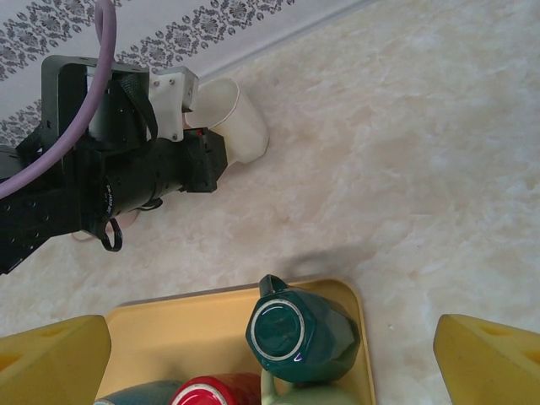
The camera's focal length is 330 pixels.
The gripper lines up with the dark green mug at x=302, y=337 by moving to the right.
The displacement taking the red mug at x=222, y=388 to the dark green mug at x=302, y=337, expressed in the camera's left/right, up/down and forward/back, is 6.7 centimetres to the right, 6.2 centimetres up and 4.1 centimetres back.
